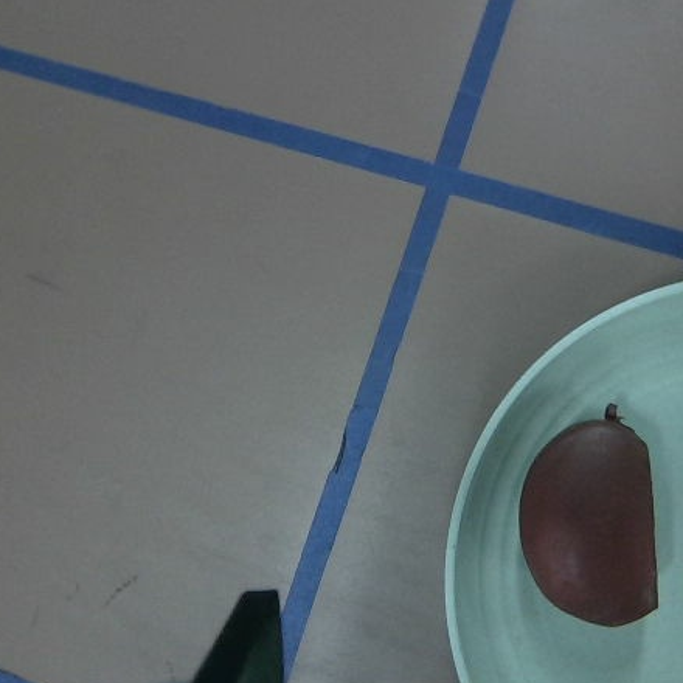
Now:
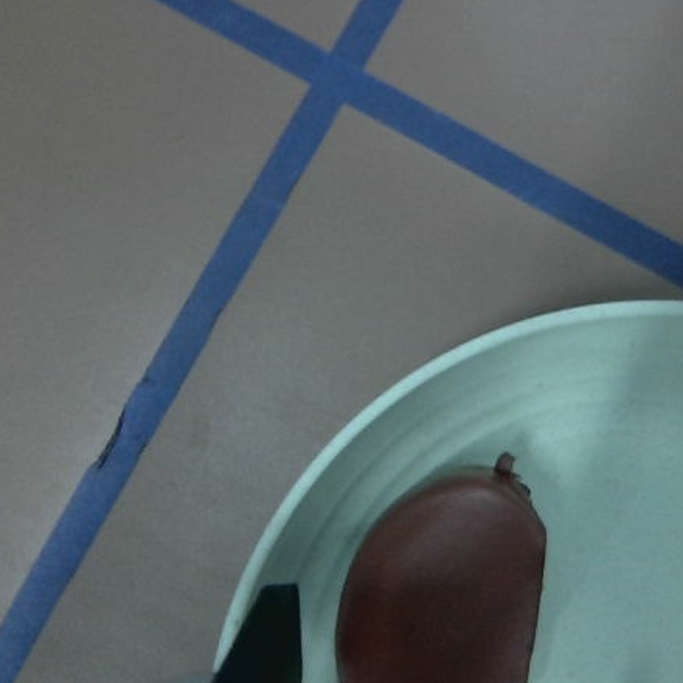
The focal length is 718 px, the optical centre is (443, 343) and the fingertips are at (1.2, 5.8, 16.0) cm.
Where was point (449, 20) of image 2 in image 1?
[509, 124]
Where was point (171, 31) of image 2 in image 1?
[327, 173]
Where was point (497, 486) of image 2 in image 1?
[609, 423]
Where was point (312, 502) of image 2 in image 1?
[487, 460]
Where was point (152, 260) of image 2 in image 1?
[344, 325]
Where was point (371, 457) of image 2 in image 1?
[519, 426]
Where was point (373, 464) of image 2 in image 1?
[521, 431]
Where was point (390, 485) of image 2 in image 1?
[535, 444]
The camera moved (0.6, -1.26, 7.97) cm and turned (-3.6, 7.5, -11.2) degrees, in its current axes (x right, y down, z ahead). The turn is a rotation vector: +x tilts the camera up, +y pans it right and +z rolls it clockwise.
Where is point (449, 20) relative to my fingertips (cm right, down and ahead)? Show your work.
Match in image 1: (509, 124)
Lens distortion: small
With the camera's turn undone = (509, 124) rotated by (3.6, -7.5, 11.2) degrees = (462, 84)
Disparity in y = 84 − 20 = 64 px
Pixels from centre = 84 − 343 = -259 px
Depth = (focal length × move down − pixels from centre × move ahead) / disparity = (718 × (-1.26) − (-259) × 7.97) / 64 = (-904.68 − (-2064.23)) / 64 = 1159.55 / 64 = 18.1 cm
Right of the camera = (x − centre x) × depth / focal length = (449 − 443) × 18.1 / 718 = 0.2 cm
Down from the camera = (y − centre y) × depth / focal length = (20 − 343) × 18.1 / 718 = -8.1 cm
Offset = (right, down, depth) − fingertips = (0.2, -8.1, 18.1) − (1.2, 5.8, 16.0) = (-1.0, -13.9, 2.1) cm
Between the fingers? no
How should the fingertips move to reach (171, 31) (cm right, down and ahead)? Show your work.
Match in image 1: (327, 173)
Lens distortion: small
With the camera's turn undone = (327, 173) rotated by (3.6, -7.5, 11.2) degrees = (267, 90)
Disparity in x = 267 − 171 = 96 px
Pixels from centre = 267 − 443 = -176 px
Depth = (focal length × move right − pixels from centre × move ahead) / disparity = (718 × 0.6 − (-176) × 7.97) / 96 = (430.8 − (-1402.72)) / 96 = 1833.52 / 96 = 19.1 cm
Right of the camera = (x − centre x) × depth / focal length = (171 − 443) × 19.1 / 718 = -7.2 cm
Down from the camera = (y − centre y) × depth / focal length = (31 − 343) × 19.1 / 718 = -8.3 cm
Offset = (right, down, depth) − fingertips = (-7.2, -8.3, 19.1) − (1.2, 5.8, 16.0) = (-8.4, -14.1, 3.1) cm
Between the fingers? no
